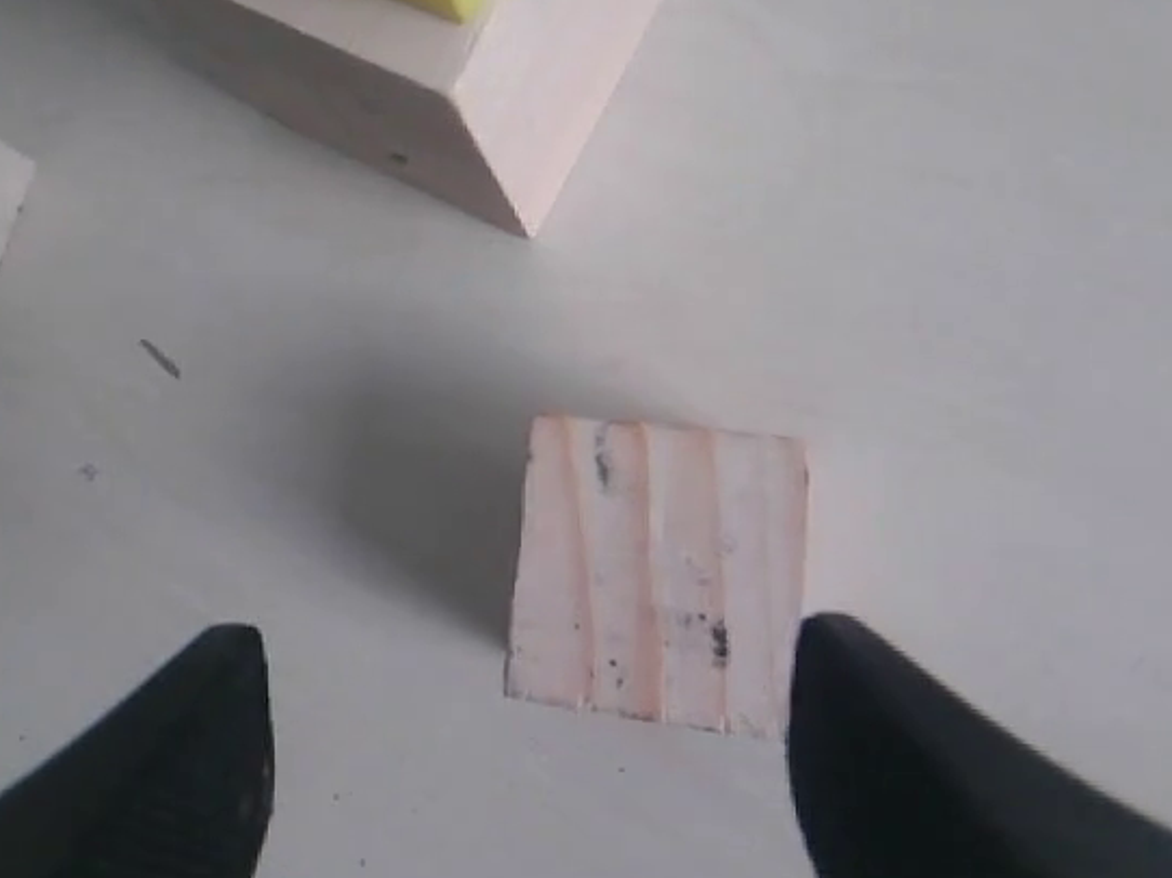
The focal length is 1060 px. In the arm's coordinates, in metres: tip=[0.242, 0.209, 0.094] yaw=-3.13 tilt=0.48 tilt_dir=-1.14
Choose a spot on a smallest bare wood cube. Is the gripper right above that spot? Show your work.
Smallest bare wood cube: at (662, 535)
Spot straight below the gripper: (596, 624)
Offset right in the picture: about 0.011 m
Offset up in the picture: about 0.016 m
Picture right, in the arm's axes = (cos(yaw), sin(yaw)) = (cos(-3.13), sin(-3.13)) = (-1.000, -0.012)
Picture up, in the arm's axes = (-sin(yaw), cos(yaw)) = (0.012, -1.000)
Move = offset right * picture right + offset up * picture up = 0.011 * (-1.000, -0.012) + 0.016 * (0.012, -1.000) = (-0.011, -0.016) m
New position = tip + move = (0.242, 0.209) + (-0.011, -0.016) = (0.231, 0.193) m
Length of the move = sqrt((-0.011)^2 + (-0.016)^2) = 0.019 m
Lined up (within 0.02 m)? 0.019 < 0.02, so yes
